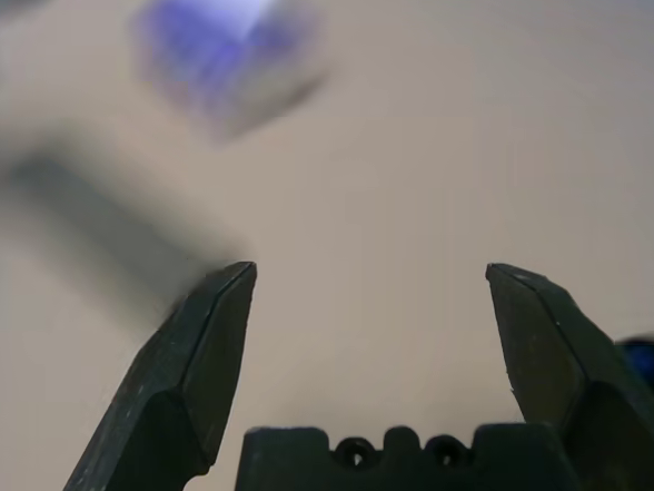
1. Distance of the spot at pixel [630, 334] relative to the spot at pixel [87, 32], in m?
0.485 metres.
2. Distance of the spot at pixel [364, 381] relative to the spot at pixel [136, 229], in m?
0.164 metres.
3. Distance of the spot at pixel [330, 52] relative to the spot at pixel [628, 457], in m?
0.415 metres.
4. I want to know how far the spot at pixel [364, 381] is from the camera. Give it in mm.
237 millimetres.
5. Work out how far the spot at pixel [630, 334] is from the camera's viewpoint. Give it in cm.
28.3 centimetres.
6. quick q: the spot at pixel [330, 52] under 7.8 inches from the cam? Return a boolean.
False
